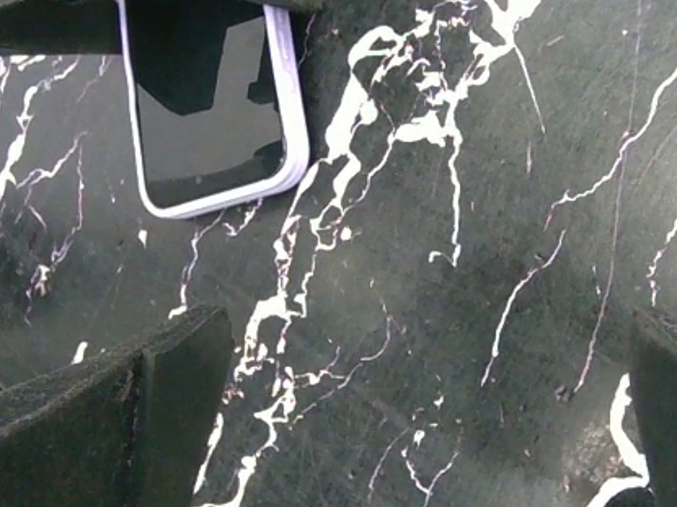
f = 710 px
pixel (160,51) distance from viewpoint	288 millimeters
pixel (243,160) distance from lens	264 millimeters
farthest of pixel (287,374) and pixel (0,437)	pixel (287,374)
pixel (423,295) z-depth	230 millimeters
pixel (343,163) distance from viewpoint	254 millimeters
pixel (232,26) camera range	269 millimeters
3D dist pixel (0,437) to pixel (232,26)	211 millimeters
